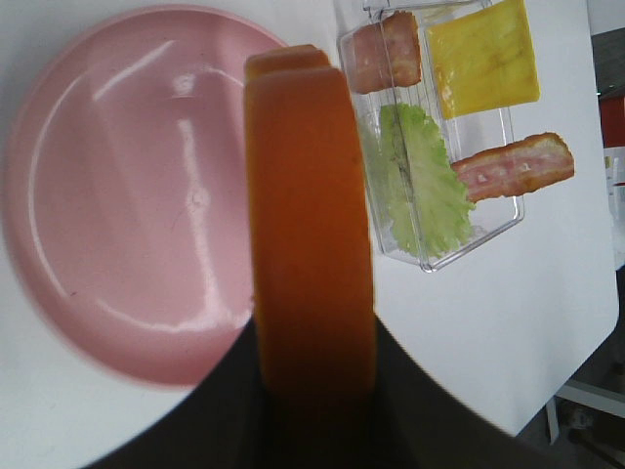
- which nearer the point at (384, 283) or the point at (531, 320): The point at (384, 283).
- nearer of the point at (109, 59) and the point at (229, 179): The point at (109, 59).
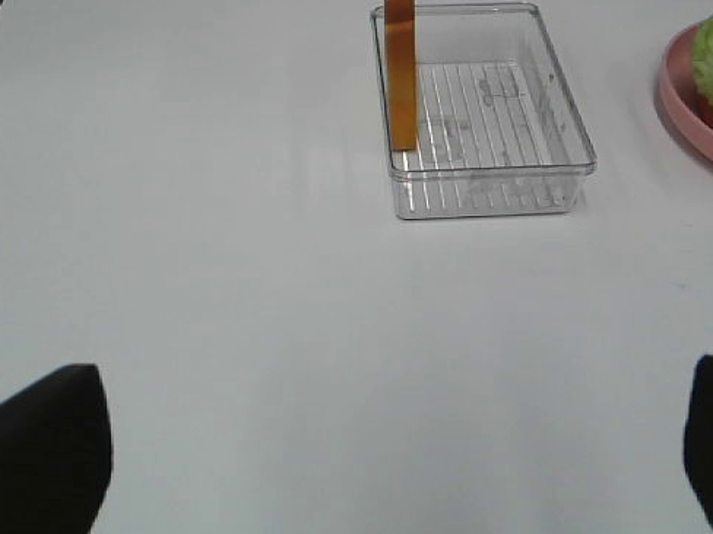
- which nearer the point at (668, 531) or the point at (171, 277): The point at (668, 531).
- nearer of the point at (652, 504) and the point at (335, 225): The point at (652, 504).
